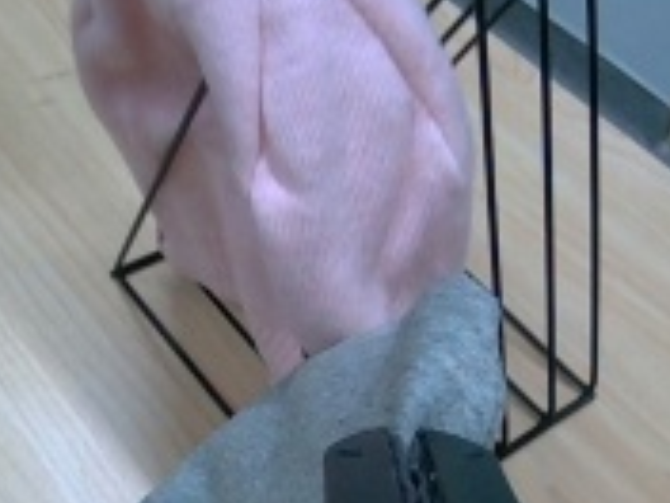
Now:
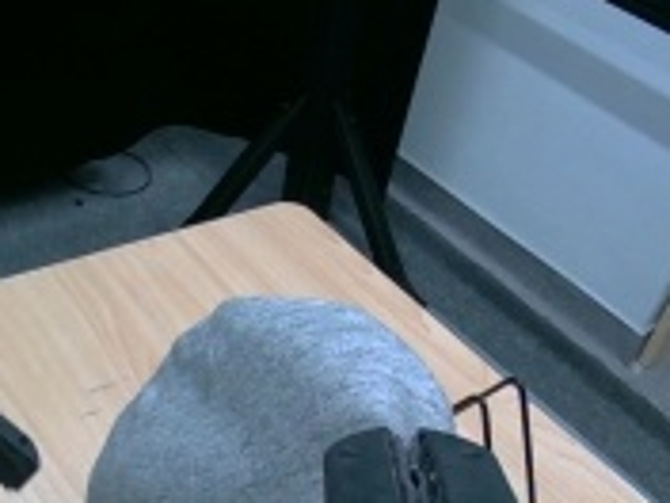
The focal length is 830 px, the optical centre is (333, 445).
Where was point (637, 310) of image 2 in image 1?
[667, 78]
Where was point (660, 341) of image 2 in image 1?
out of view
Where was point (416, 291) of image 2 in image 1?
hidden
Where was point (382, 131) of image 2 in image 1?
out of view
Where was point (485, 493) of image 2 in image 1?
on the gripper
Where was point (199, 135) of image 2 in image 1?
out of view
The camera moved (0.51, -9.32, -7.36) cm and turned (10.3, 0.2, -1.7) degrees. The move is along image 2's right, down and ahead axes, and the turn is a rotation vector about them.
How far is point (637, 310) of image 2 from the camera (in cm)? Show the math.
In image 1: (667, 78)
Lens distortion: small
With the camera's turn undone = (667, 78) rotated by (-10.3, -0.2, 1.7) degrees = (652, 254)
Parallax in y = 254 - 310 = -56 px
Pixels from centre = 254 - 445 = -191 px
Depth = (focal length · move down - pixels from centre · move ahead) / parallax = (830 · (-9.32) - (-191) · (-7.36)) / (-56) = (-7735.6 - 1405.76) / (-56) = -9141.36 / (-56) = 163.2 cm
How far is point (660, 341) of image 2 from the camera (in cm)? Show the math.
In image 1: out of view, so can't triangulate
Estimated depth ≈ 161.7 cm
